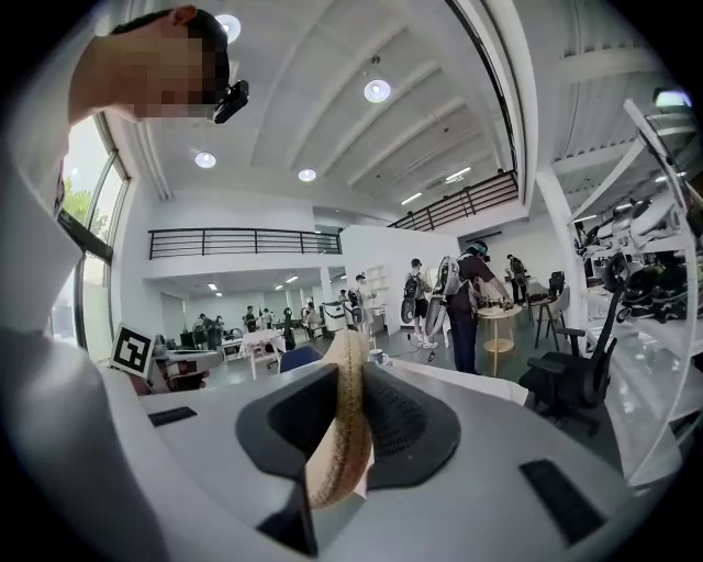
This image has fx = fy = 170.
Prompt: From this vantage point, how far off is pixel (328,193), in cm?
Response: 610.3 cm

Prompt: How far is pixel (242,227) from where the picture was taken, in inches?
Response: 163.6 in

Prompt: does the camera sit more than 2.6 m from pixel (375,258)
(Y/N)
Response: Y

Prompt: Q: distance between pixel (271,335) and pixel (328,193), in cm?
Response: 569.2 cm

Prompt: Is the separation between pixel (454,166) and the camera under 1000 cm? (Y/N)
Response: Y

